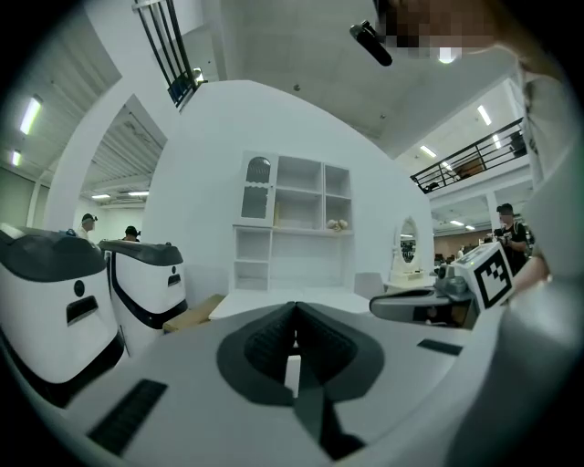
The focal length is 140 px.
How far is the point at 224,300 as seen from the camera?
2.474 ft

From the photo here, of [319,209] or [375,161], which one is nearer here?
[319,209]

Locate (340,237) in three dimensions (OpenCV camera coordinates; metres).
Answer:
(0.471, 0.050, 1.342)

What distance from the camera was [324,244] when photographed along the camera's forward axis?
4.331 feet

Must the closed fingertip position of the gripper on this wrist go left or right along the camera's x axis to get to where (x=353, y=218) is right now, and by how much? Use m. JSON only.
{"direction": "right", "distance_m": 0.505}

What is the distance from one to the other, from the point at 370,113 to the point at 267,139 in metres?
4.74

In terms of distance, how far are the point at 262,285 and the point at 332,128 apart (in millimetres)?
2081

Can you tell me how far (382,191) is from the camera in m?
1.55

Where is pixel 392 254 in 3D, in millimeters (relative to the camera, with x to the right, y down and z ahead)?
(1210, 274, 1466)

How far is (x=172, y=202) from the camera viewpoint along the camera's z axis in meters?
1.11

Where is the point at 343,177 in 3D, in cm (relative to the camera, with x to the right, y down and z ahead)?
(49.2, -55.0, 127.1)

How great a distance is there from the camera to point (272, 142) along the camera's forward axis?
1.36 m

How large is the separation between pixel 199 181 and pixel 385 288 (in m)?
2.30

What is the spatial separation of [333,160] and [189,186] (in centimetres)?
159.3

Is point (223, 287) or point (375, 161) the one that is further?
point (375, 161)

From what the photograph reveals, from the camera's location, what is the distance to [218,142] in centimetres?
126.0

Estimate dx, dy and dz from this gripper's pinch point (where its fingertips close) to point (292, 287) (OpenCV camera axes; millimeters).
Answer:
(-22, 447, 1086)

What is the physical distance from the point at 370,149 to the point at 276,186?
1593mm

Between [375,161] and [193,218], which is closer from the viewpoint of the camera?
[193,218]

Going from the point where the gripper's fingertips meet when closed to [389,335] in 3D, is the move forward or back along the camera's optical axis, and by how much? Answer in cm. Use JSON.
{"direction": "back", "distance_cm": 5.8}

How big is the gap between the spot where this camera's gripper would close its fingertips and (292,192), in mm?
1080

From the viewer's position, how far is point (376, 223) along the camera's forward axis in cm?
146.1

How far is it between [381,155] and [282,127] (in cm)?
146.4

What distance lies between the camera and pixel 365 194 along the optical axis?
148.1cm

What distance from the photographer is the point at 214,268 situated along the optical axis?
3.660 feet
